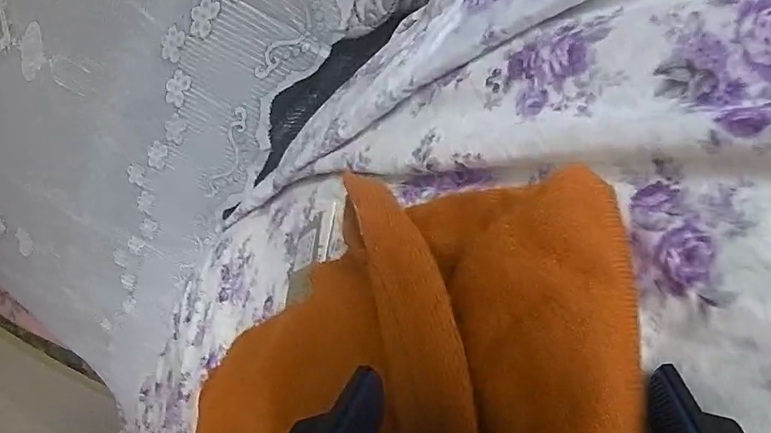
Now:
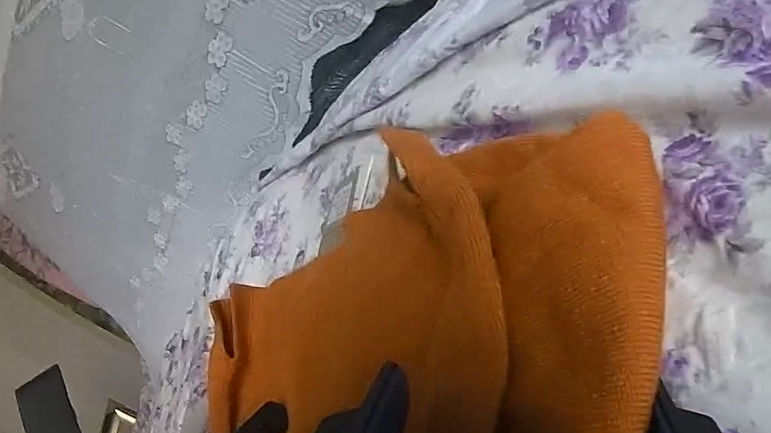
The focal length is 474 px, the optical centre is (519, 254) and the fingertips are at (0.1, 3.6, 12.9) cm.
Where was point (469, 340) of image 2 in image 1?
[438, 406]
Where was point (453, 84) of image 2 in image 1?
[412, 127]
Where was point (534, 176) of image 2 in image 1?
[499, 235]
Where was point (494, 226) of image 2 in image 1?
[457, 288]
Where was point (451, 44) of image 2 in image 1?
[408, 85]
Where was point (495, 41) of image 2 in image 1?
[453, 83]
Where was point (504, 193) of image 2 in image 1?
[468, 251]
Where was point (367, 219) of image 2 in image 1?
[332, 270]
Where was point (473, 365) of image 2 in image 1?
out of view
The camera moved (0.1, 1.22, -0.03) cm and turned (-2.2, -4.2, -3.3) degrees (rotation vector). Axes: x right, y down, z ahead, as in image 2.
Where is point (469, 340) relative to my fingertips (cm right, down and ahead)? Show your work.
Match in image 1: (438, 406)
Lens distortion: too large to triangulate
Estimated depth: about 12.6 cm
Right of the camera = (x - centre x) * depth / focal length = (469 - 519) * 12.6 / 474 = -1.3 cm
Down from the camera = (y - centre y) * depth / focal length = (340 - 254) * 12.6 / 474 = 2.3 cm
From the fingertips = (right, down, depth) - fingertips = (-1.3, 2.3, 12.6) - (0.1, 3.6, 12.9) = (-1.4, -1.3, -0.3) cm
Is that point where the fingertips would close? maybe
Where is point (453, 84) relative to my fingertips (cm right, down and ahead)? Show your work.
Match in image 1: (412, 127)
Lens distortion: too large to triangulate
Estimated depth: about 23.6 cm
Right of the camera: about -3.4 cm
Down from the camera: about -8.9 cm
From the fingertips = (right, down, depth) - fingertips = (-3.4, -8.9, 23.6) - (0.1, 3.6, 12.9) = (-3.5, -12.5, 10.7) cm
Is that point where the fingertips would close? no
